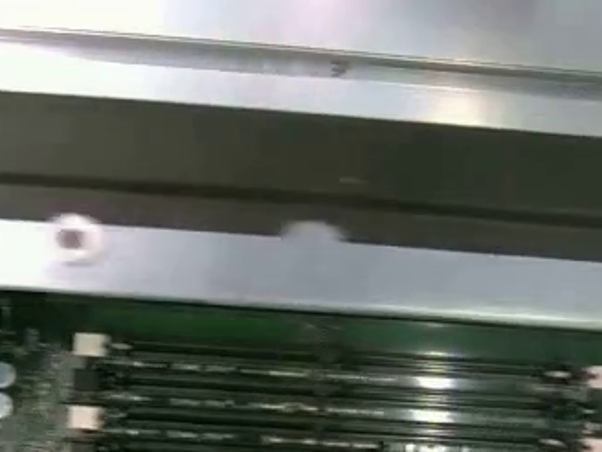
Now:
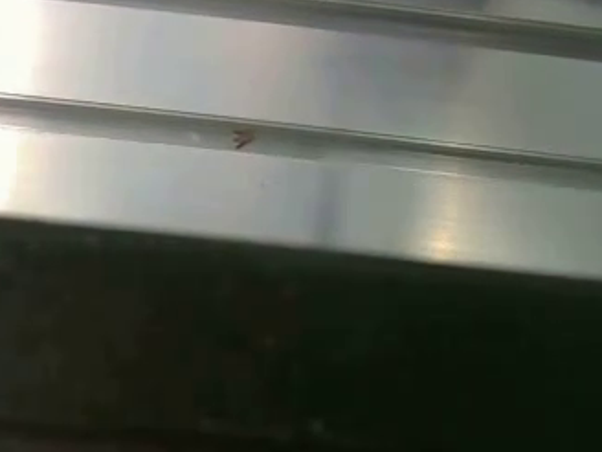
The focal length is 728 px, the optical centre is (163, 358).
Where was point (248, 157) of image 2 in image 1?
[347, 84]
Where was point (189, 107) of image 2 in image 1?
[296, 41]
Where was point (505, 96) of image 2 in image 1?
[568, 23]
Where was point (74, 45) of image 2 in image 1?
out of view
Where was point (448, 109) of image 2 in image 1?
[519, 36]
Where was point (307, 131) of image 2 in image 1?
[398, 60]
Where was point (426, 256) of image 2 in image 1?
hidden
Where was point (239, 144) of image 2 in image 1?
[338, 73]
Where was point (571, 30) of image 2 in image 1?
out of view
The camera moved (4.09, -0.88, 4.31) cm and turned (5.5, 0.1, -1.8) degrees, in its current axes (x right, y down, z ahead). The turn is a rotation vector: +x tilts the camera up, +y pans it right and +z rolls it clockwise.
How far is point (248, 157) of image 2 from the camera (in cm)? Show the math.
Same point in image 1: (347, 84)
Lens distortion: small
Without the rotation = (347, 84) rotated by (-5.5, -0.1, 1.8) degrees = (347, 167)
Disparity in x = 347 - 248 = 99 px
Pixels from centre = 347 - 163 = 184 px
Depth = (focal length · move right - pixels from centre · move ahead) / disparity = (728 · 4.09 - 184 · 4.31) / 99 = (2977.52 - 793.04) / 99 = 2184.48 / 99 = 22.1 cm
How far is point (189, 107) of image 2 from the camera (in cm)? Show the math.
Same point in image 1: (296, 41)
Lens distortion: small
Without the rotation = (296, 41) rotated by (-5.5, -0.1, 1.8) degrees = (298, 125)
Disparity in x = 298 - 189 = 109 px
Pixels from centre = 298 - 163 = 135 px
Depth = (focal length · move right - pixels from centre · move ahead) / disparity = (728 · 4.09 - 135 · 4.31) / 109 = (2977.52 - 581.85) / 109 = 2395.67 / 109 = 22.0 cm
